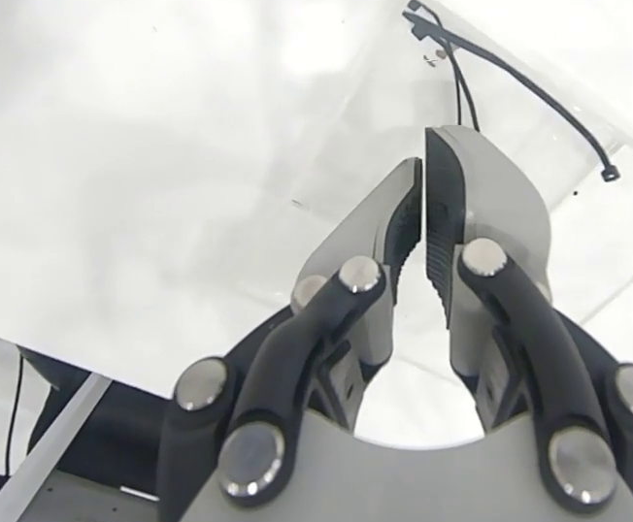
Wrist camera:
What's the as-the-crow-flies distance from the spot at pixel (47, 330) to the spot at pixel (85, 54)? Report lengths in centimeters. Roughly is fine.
roughly 13 cm
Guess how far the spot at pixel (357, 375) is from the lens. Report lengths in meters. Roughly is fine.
roughly 0.09 m
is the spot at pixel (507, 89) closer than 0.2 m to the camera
yes
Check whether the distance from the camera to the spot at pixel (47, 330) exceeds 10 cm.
yes
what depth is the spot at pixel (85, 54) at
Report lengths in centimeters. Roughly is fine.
roughly 14 cm
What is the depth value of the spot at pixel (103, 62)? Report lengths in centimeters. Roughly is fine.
roughly 14 cm
